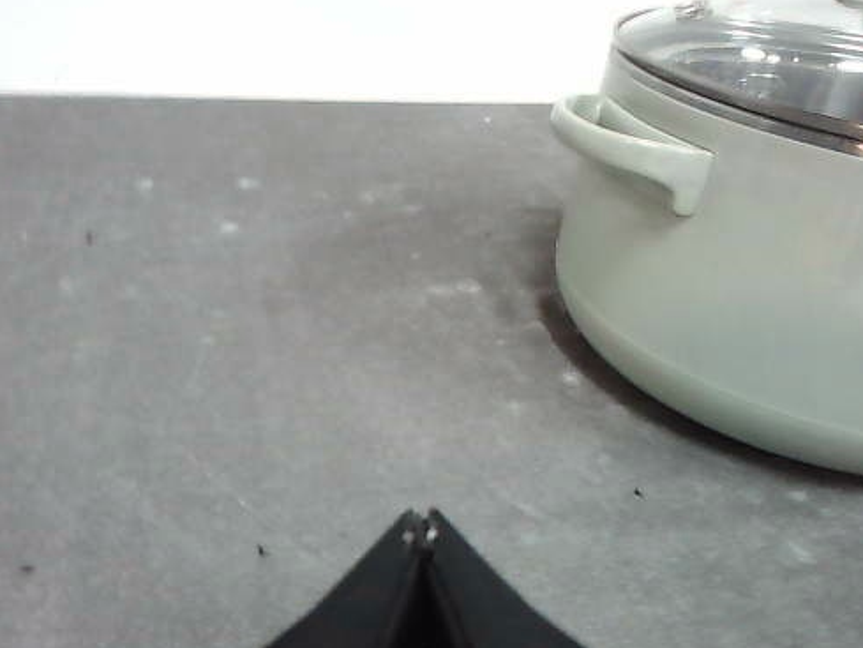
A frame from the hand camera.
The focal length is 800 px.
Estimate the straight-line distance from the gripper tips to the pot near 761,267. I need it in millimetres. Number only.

205

